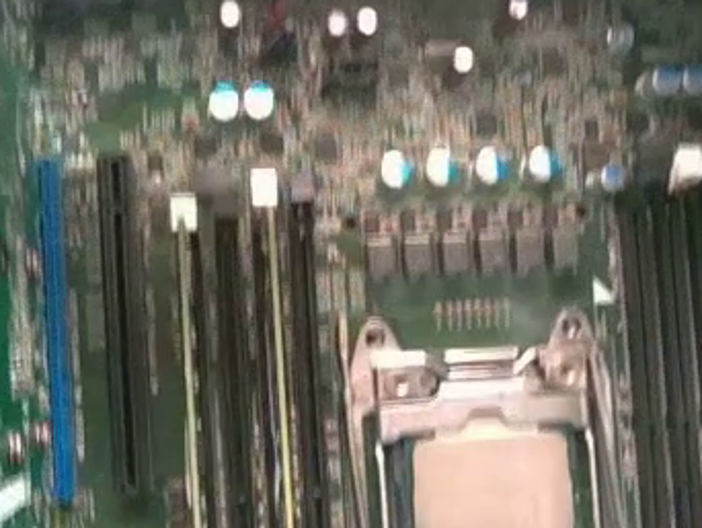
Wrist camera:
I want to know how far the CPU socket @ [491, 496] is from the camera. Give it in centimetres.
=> The camera is 21.9 centimetres from the CPU socket @ [491, 496].
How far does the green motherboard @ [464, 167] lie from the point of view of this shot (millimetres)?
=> The depth is 233 millimetres.
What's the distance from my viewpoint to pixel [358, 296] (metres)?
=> Close to 0.226 metres.
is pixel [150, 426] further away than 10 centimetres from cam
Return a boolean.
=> True
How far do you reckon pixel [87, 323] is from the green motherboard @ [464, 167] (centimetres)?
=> It's about 11.3 centimetres.
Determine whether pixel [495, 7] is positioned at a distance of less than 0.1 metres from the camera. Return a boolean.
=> False
